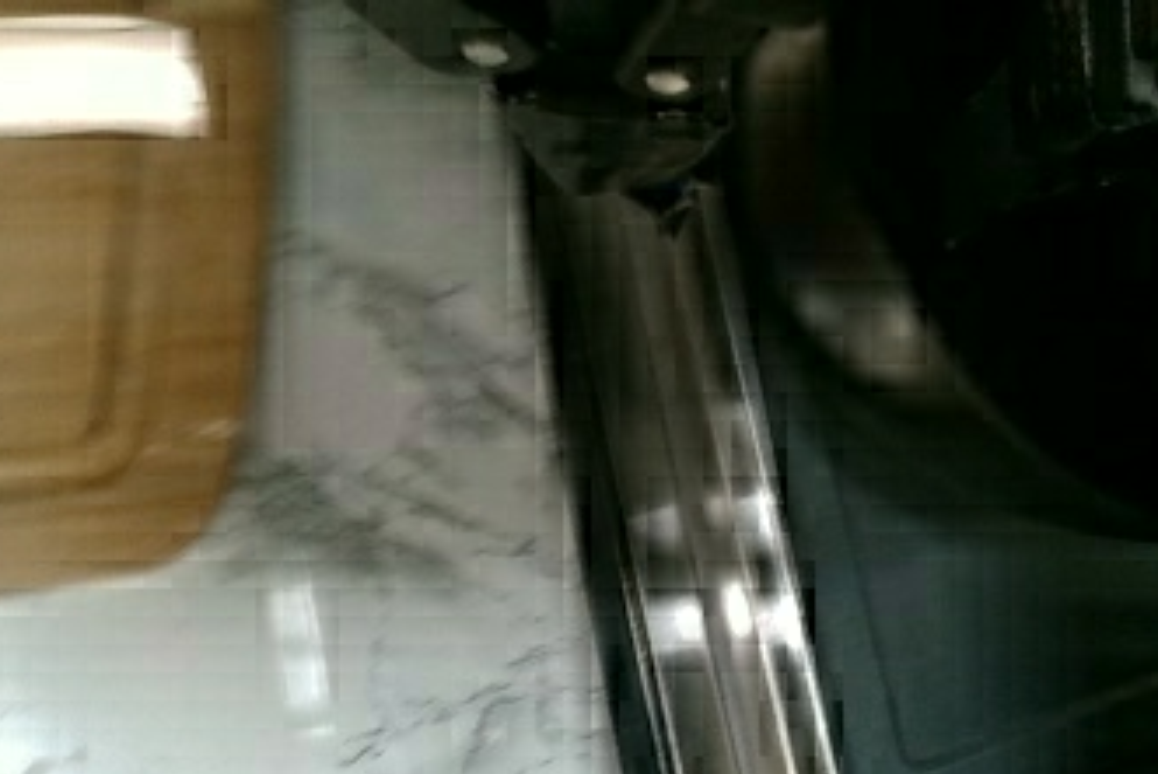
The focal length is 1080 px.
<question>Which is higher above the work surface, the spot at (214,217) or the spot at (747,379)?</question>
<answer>The spot at (747,379) is higher.</answer>
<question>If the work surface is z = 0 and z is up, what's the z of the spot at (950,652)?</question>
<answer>Its height is 3.7cm.</answer>
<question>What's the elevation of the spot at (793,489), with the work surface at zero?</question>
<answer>It's 4.3cm up.</answer>
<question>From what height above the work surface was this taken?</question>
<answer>It's 22.6cm up.</answer>
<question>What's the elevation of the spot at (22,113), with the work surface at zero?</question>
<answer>Its height is 1.7cm.</answer>
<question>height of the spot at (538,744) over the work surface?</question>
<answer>Its height is 0.0cm.</answer>
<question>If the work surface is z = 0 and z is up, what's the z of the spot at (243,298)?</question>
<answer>Its height is 1.7cm.</answer>
